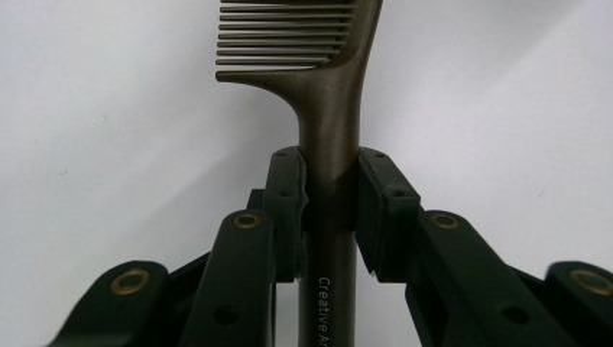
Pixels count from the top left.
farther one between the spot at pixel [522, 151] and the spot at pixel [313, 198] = the spot at pixel [522, 151]
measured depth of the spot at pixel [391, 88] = 16 cm
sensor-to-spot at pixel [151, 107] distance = 15 cm
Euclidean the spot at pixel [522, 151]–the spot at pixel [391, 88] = 7 cm
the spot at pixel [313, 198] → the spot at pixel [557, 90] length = 15 cm
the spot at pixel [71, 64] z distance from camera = 15 cm
